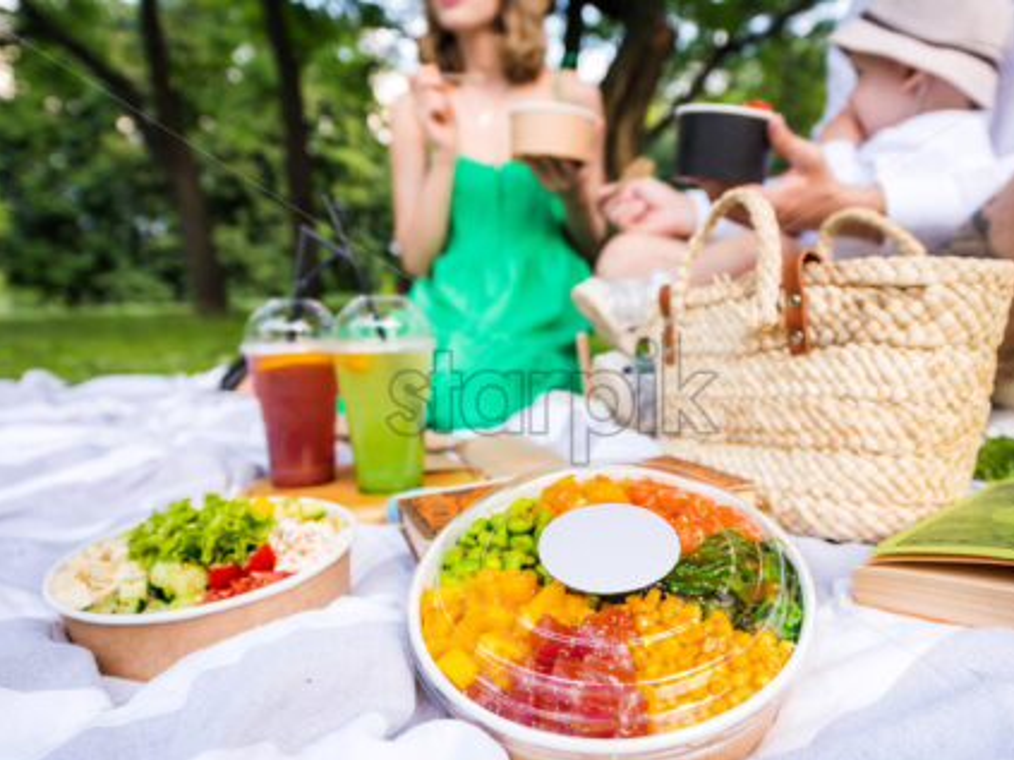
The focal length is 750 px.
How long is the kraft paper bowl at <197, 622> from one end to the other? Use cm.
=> 14.4
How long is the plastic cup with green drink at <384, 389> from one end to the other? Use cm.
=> 15.1
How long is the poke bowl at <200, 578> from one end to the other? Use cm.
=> 16.1
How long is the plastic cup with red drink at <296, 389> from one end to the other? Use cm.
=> 14.9
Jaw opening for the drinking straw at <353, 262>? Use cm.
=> 0.7
